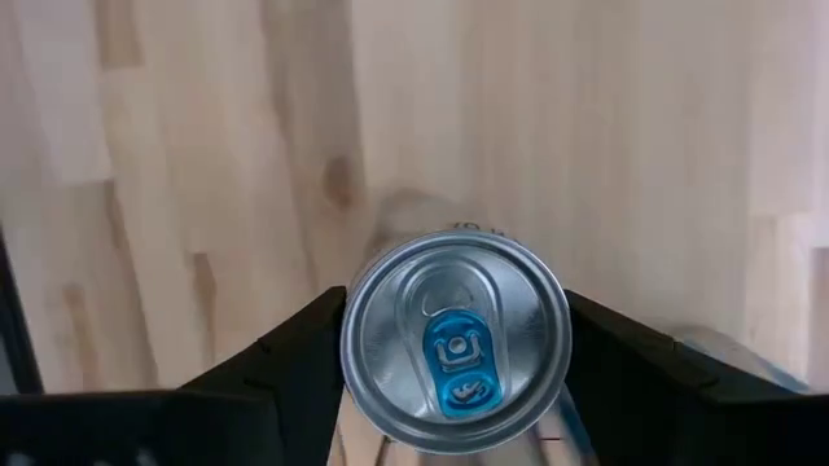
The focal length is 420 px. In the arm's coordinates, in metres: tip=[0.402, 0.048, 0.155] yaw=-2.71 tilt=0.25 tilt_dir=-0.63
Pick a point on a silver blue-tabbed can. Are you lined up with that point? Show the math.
Silver blue-tabbed can: at (456, 343)
Spot straight below the gripper: (462, 304)
Gap right in the picture ≈ 0.000 m
Gap up in the picture ≈ -0.003 m
Picture right, in the arm's axes = (cos(yaw), sin(yaw)) = (cos(-2.71), sin(-2.71)) = (-0.908, -0.418)
Picture up, in the arm's axes = (-sin(yaw), cos(yaw)) = (0.418, -0.908)
Move = gap right × picture right + gap up × picture up = 0.000 × (-0.908, -0.418) + (-0.003) × (0.418, -0.908) = (-0.001, 0.003) m
New position = tip + move = (0.402, 0.048) + (-0.001, 0.003) = (0.401, 0.051) m
Distance to move = √((-0.001)² + 0.003²) = 0.003 m
Lined up (within 0.02 m)? 0.003 < 0.02, so yes
